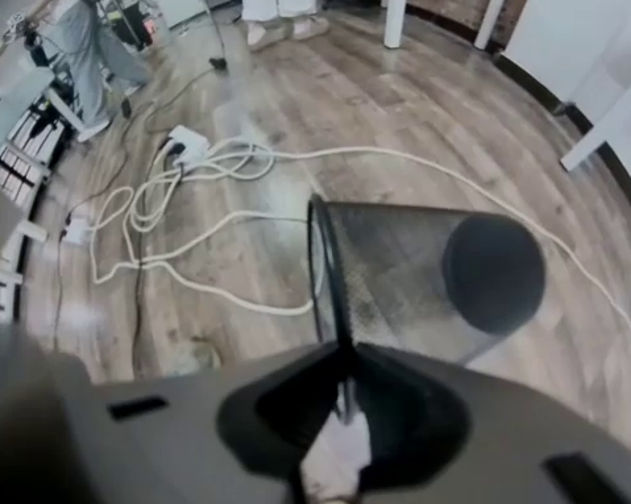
Q: Figure out whether the surface at (186, 120) or the surface at (410, 90) is nearer the camera. Return JSON.
A: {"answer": "surface at (410, 90)"}
Q: Depth-wise, which is further back, the surface at (269, 330) or the surface at (179, 275)? Return JSON.
A: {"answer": "surface at (179, 275)"}
Q: checking depth order, the surface at (236, 96) or the surface at (182, 278) nearer the camera? Return JSON.
A: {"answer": "surface at (182, 278)"}
